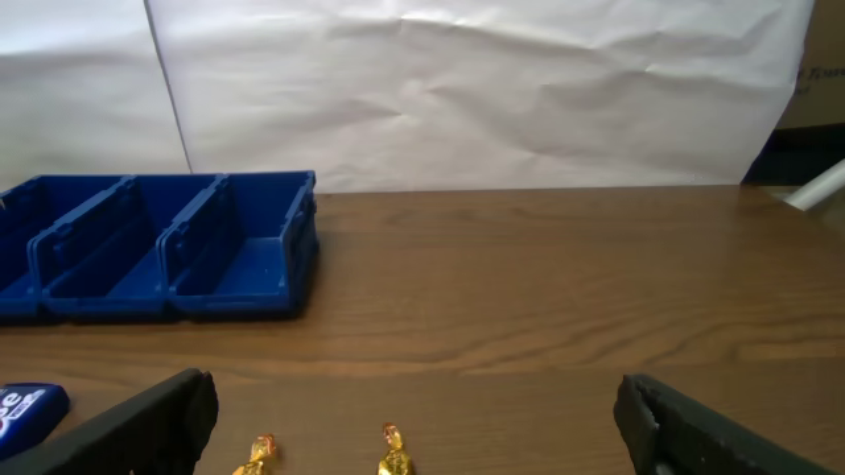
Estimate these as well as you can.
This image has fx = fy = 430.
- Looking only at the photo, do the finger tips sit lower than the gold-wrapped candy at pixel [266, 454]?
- No
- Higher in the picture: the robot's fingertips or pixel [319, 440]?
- The robot's fingertips
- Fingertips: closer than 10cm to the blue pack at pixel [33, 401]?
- No
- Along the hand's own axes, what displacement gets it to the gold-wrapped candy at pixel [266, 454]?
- 9.5cm to the left, 16.3cm down, 9.3cm forward
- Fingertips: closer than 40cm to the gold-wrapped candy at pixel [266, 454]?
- Yes
